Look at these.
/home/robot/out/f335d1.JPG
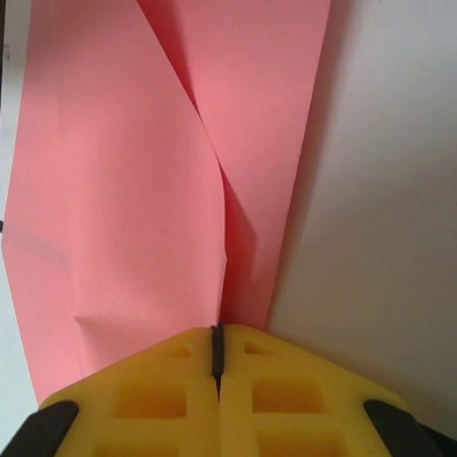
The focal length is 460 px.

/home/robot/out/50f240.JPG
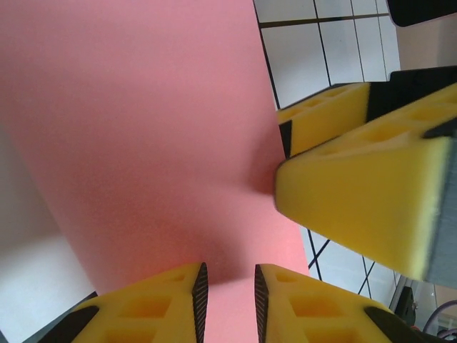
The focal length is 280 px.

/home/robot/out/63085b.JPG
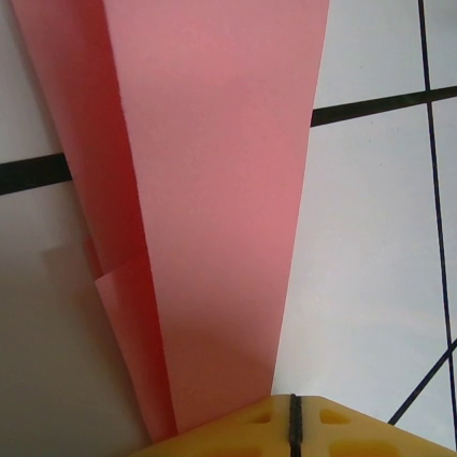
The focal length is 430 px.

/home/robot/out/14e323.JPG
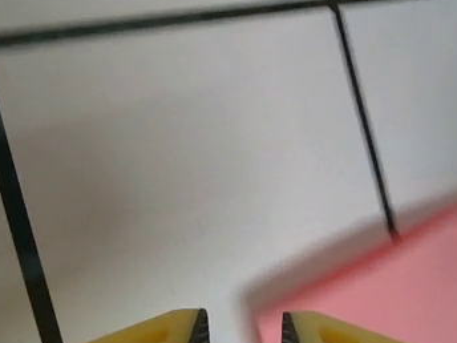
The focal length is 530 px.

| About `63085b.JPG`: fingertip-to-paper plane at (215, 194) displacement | Left by 1.5 cm / up by 4.8 cm / forward by 0.7 cm. |
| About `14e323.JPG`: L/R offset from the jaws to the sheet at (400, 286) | Right by 4.7 cm. |
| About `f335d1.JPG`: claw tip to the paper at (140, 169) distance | 4.3 cm. |
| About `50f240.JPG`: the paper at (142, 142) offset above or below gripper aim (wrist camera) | Up by 4.2 cm. |
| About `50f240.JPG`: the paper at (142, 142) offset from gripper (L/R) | Left by 2.8 cm. |
